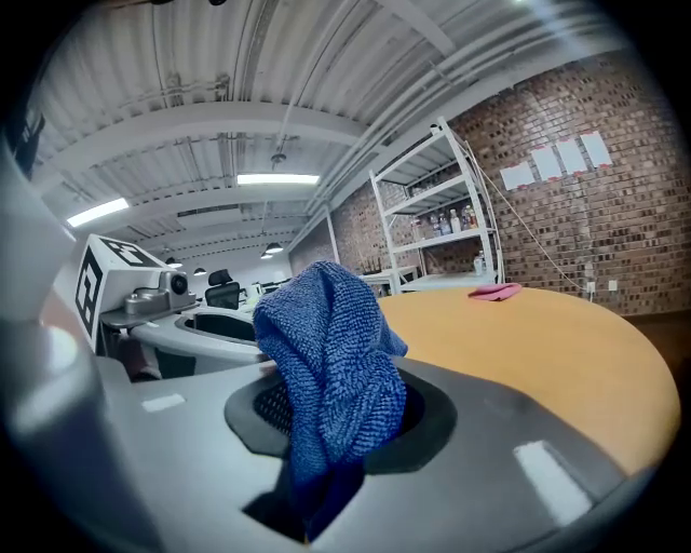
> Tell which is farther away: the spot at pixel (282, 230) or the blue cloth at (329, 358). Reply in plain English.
That's the spot at pixel (282, 230).
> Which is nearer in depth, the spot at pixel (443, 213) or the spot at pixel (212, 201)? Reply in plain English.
The spot at pixel (443, 213) is closer to the camera.
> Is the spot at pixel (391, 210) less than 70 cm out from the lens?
No
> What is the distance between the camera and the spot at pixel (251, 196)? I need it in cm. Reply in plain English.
282 cm.
